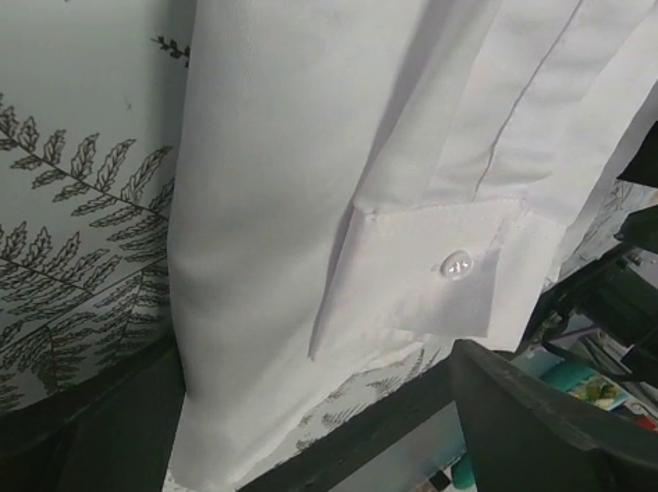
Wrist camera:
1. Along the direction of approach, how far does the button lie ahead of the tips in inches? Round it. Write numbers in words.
Two inches
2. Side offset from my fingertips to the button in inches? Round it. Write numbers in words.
Two inches right
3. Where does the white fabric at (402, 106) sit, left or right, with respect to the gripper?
Right
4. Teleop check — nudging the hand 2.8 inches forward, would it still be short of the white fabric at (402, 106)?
No
